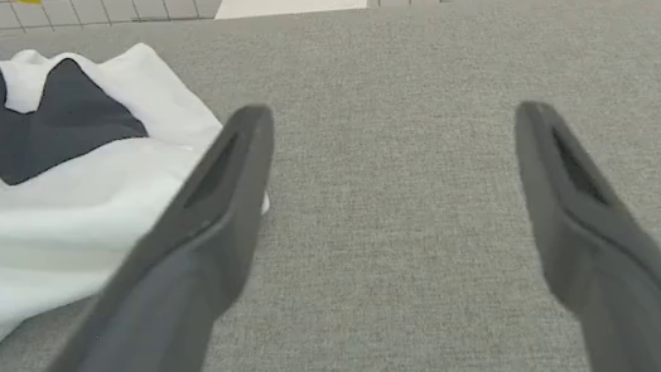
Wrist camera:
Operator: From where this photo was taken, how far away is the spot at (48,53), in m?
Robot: Roughly 0.444 metres.
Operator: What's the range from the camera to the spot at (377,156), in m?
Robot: Maybe 0.313 metres.
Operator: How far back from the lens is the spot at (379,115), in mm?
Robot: I'd estimate 336 millimetres.
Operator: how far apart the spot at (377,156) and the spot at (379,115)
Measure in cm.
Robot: Best guess: 3.3 centimetres.
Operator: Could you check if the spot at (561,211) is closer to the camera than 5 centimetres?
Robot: no
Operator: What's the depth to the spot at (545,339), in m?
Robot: It's roughly 0.234 metres from the lens.
